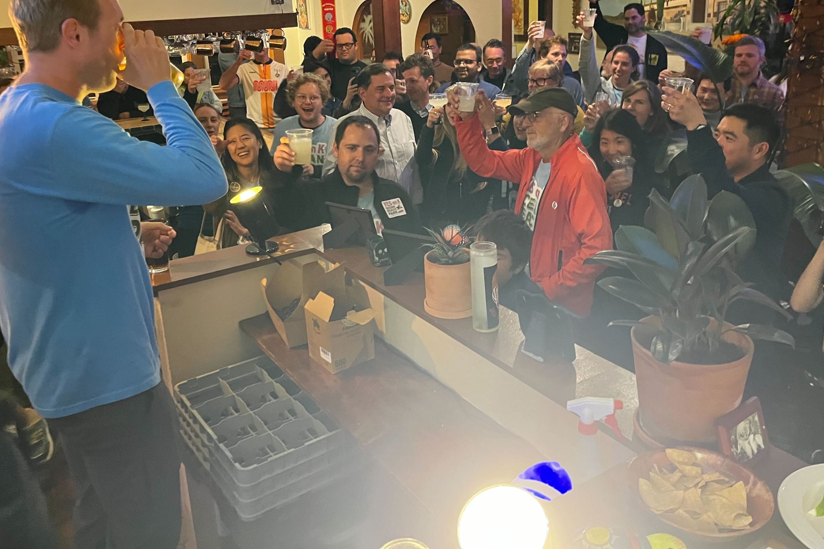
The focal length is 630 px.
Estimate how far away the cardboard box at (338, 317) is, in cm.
188.3
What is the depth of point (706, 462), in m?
0.931
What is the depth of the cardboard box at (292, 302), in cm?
207.6
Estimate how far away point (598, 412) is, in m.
1.170
